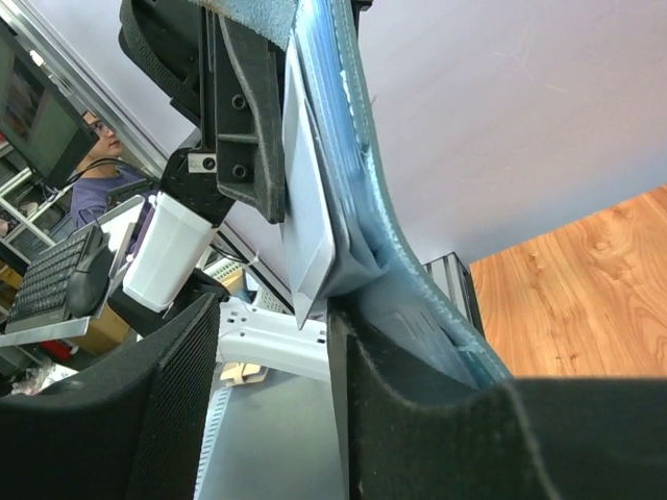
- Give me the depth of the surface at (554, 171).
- 0.658m
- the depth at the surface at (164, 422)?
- 0.079m
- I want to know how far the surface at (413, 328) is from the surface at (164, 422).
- 0.053m
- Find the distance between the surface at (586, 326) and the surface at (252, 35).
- 0.511m
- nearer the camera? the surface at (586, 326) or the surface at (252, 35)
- the surface at (252, 35)
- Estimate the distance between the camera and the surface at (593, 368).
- 0.493m
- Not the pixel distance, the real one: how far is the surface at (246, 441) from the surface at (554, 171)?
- 0.621m
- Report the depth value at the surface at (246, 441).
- 0.719m
